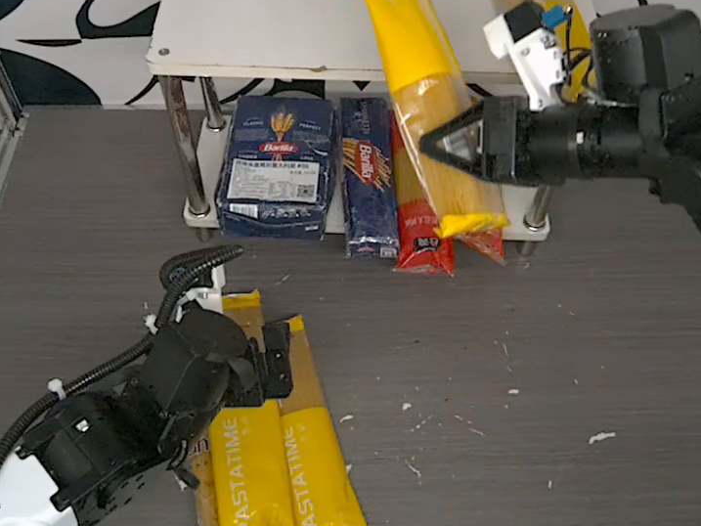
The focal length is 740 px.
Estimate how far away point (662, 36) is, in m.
0.471
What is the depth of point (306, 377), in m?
0.915
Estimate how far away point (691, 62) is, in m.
0.484
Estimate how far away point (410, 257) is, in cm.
93.7
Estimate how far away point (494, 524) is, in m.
0.821
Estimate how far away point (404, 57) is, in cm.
66.5
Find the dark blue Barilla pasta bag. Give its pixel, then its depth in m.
(276, 151), 0.996 m
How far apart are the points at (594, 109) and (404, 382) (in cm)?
50.0
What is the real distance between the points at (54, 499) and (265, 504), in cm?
34.1
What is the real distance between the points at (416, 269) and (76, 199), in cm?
58.9
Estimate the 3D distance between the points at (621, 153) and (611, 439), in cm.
49.6
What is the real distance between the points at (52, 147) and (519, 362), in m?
0.807
